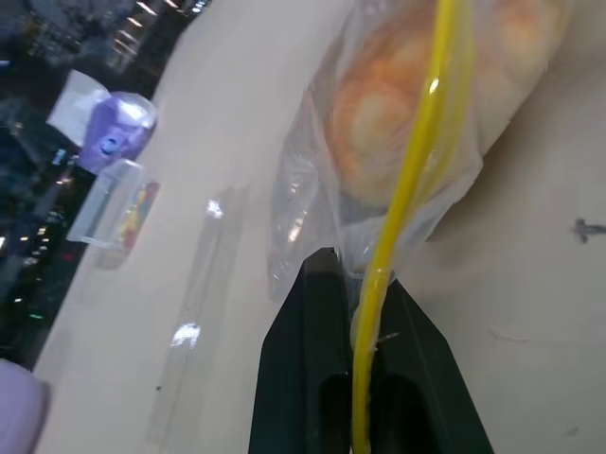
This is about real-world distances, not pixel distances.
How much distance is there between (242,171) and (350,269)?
0.645 feet

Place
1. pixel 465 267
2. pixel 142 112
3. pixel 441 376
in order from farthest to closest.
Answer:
pixel 142 112 → pixel 465 267 → pixel 441 376

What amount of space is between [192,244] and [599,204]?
0.237 metres

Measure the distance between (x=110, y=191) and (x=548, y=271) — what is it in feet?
1.442

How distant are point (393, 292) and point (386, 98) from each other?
0.056 metres

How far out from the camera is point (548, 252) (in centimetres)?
10.7

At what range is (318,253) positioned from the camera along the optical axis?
0.300ft

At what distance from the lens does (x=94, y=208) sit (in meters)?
0.432

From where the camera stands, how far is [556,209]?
0.110 meters

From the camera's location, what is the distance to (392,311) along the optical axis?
0.069 m

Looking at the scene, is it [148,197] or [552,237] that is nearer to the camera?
[552,237]

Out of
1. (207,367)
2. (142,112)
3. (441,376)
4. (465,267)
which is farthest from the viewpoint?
(142,112)

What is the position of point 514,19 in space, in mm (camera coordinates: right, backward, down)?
(56, -96, -55)

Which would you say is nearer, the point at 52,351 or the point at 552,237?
the point at 552,237

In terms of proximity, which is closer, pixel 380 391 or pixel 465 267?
pixel 380 391

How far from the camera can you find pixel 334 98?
0.385 ft

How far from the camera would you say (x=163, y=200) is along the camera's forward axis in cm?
37.4

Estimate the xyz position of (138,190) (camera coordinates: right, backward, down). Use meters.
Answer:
(-0.179, -0.413, -0.042)

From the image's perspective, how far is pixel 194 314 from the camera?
230 millimetres

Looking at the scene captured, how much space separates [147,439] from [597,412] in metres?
0.214

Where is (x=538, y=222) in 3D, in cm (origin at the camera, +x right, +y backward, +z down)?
(7.2, -11.2, -0.2)

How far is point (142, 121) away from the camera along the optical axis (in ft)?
1.730
